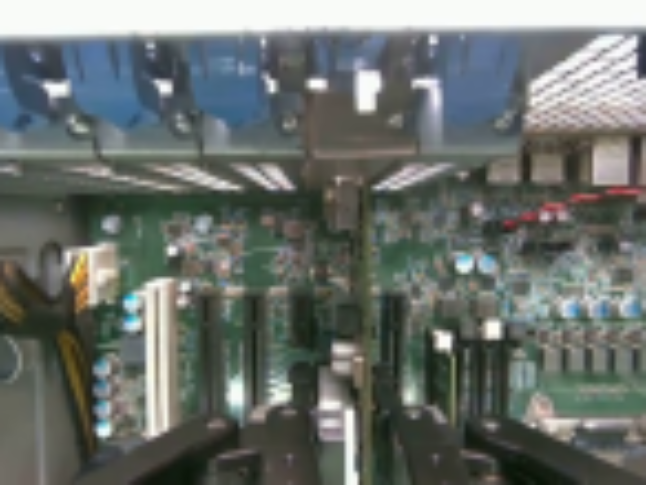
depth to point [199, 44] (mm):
67
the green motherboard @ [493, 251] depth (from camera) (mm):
194
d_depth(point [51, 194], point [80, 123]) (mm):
82
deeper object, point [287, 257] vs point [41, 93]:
point [287, 257]
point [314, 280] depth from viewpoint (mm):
194
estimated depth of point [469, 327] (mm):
177
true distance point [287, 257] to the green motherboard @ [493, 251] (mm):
92
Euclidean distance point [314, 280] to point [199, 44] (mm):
137
